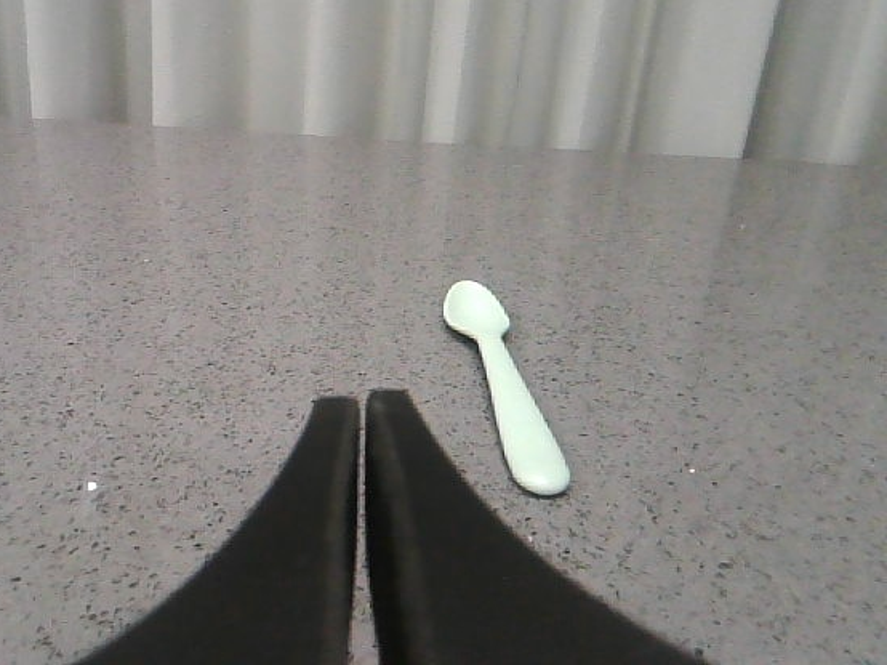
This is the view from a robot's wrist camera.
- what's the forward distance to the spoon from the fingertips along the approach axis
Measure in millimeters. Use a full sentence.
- Along where the gripper points, the separation between its tips and the spoon is 258 millimetres.
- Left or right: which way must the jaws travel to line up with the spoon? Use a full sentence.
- To center on the spoon, the arm must translate right.
